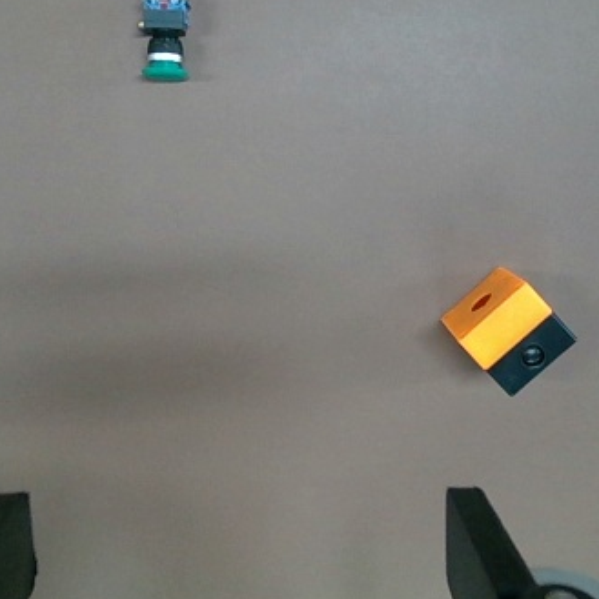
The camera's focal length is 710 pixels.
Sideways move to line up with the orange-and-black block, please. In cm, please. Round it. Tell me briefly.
19 centimeters to the right, approximately.
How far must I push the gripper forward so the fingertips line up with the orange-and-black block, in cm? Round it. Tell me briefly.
About 39 centimeters along the axis.
